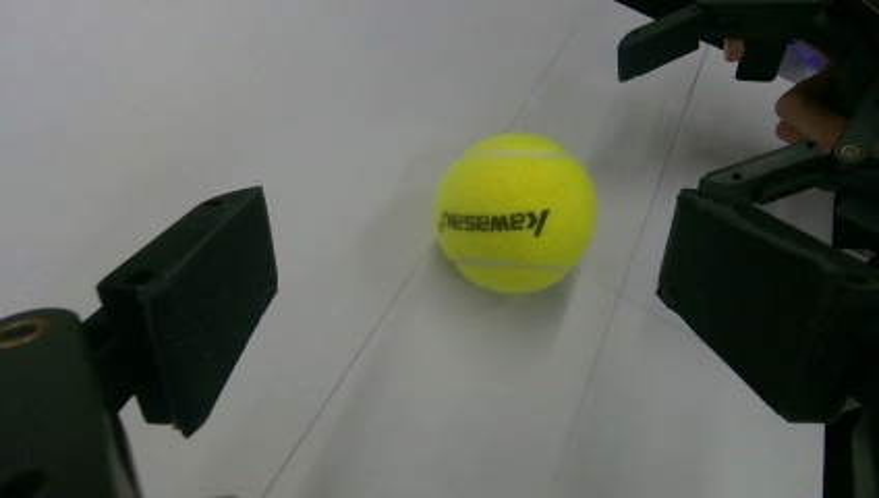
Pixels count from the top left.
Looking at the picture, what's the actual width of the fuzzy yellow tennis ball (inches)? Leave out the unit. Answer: 2.4
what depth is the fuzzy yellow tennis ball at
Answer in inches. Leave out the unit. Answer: 6.4
